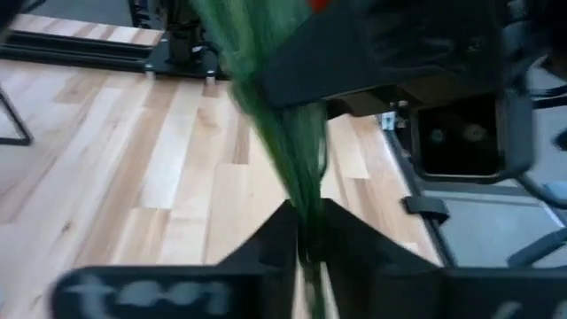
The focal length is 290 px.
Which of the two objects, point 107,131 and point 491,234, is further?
point 491,234

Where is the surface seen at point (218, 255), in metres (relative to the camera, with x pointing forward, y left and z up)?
(0.307, 0.072, -0.100)

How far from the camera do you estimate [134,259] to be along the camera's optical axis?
29.1cm

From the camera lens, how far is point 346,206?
0.38 metres

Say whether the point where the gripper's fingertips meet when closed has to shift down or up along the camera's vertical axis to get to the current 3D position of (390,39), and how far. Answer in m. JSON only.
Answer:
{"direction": "up", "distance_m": 0.058}

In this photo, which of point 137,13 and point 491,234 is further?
point 137,13

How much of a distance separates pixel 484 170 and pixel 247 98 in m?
0.11

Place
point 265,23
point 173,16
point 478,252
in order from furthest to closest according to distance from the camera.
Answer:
point 478,252 > point 173,16 > point 265,23

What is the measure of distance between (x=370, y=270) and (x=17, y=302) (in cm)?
33.3

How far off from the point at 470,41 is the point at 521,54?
0.093 ft

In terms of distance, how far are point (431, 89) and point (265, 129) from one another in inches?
2.43

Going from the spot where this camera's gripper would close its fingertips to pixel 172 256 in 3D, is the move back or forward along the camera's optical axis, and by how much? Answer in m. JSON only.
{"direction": "forward", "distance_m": 0.190}

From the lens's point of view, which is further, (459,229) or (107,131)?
(459,229)

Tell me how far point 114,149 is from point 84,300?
0.41m

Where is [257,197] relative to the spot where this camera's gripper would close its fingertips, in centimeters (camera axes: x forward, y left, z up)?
(25.9, 4.6, -2.6)

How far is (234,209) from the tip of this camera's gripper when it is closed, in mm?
255

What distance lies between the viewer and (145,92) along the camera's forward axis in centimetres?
48.9

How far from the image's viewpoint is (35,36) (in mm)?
532

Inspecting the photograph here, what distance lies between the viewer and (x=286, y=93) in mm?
84

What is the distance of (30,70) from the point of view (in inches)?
19.10

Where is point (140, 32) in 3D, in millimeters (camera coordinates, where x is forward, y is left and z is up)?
(630, 321, 288)

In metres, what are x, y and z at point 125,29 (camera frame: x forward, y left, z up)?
(0.632, 0.356, 0.295)

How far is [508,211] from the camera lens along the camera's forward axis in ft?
5.34

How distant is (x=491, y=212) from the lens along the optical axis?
5.263 ft

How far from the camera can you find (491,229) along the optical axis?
1516mm

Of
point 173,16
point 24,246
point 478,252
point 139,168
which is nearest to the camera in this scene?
point 24,246

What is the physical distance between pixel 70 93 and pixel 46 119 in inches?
2.66
